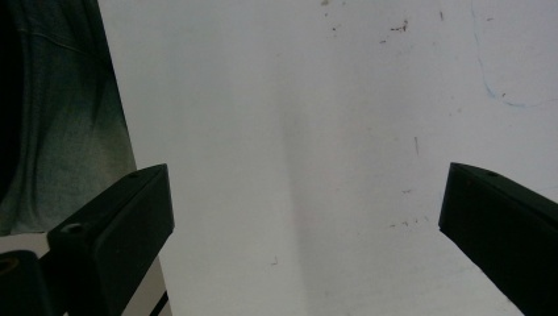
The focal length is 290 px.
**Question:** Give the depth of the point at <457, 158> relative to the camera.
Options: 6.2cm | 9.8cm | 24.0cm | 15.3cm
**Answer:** 24.0cm

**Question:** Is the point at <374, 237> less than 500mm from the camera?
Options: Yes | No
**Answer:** Yes

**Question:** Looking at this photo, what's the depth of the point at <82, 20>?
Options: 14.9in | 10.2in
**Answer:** 14.9in

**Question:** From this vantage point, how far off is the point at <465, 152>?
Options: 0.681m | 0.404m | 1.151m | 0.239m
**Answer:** 0.239m

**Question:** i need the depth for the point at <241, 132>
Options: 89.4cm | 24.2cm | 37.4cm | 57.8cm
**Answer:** 24.2cm

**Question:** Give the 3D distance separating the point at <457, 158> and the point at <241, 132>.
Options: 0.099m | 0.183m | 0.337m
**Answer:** 0.183m

